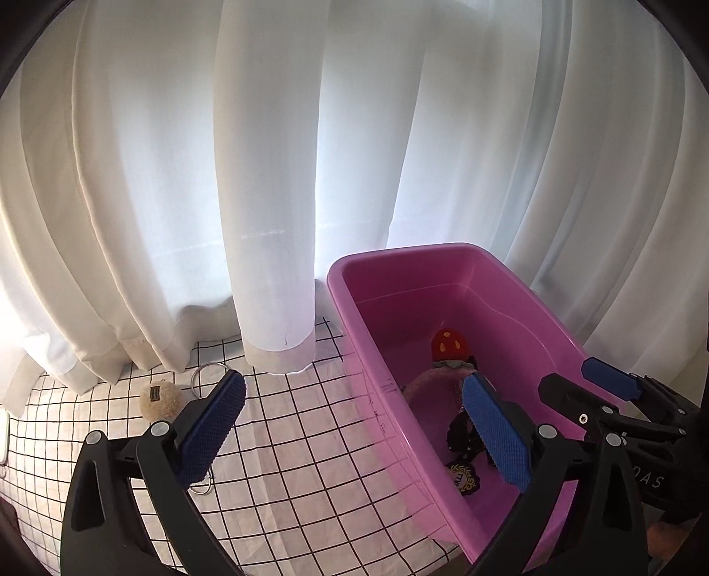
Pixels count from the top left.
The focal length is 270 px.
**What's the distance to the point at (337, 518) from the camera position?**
25.1 cm

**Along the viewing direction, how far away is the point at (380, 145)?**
26.5 cm

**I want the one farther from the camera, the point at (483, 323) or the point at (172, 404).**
the point at (483, 323)

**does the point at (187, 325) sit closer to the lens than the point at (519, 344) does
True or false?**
false

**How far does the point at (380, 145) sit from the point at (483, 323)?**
29.7 cm

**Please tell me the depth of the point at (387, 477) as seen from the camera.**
29.9 cm

